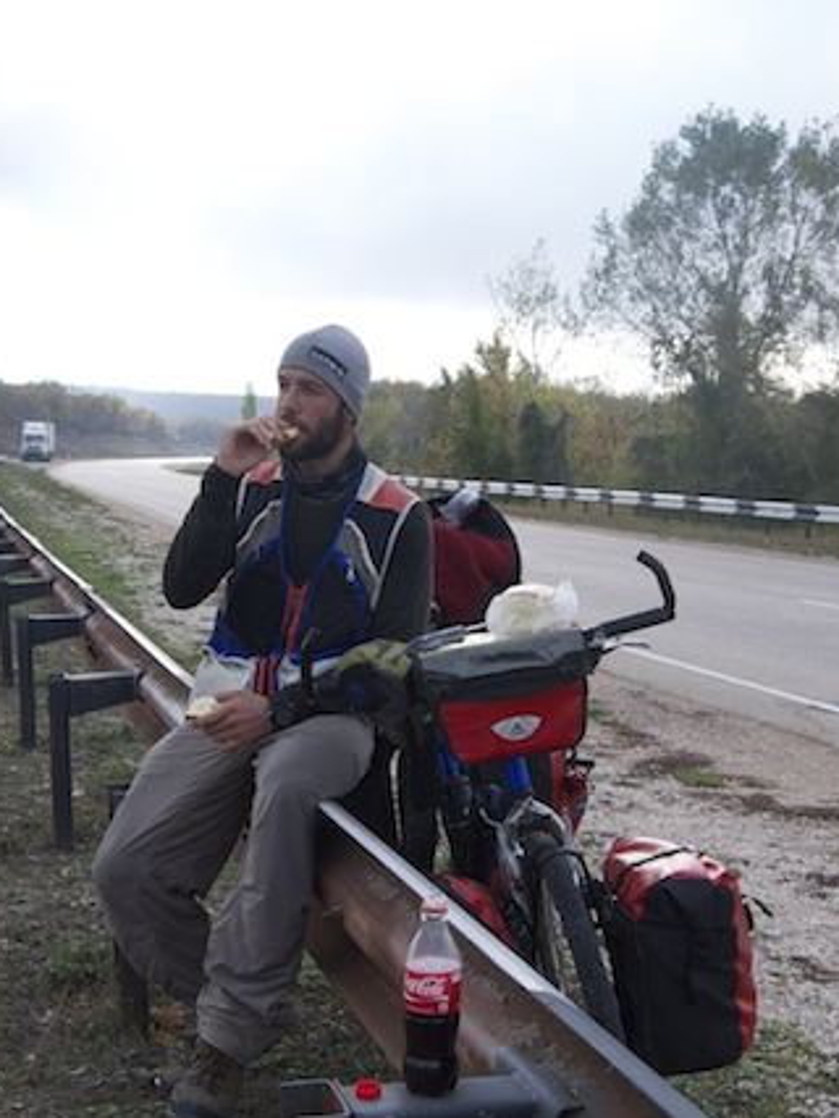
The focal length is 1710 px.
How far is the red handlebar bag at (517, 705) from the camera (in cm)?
360.4
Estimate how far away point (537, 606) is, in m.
3.66
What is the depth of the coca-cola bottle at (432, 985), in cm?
261.9
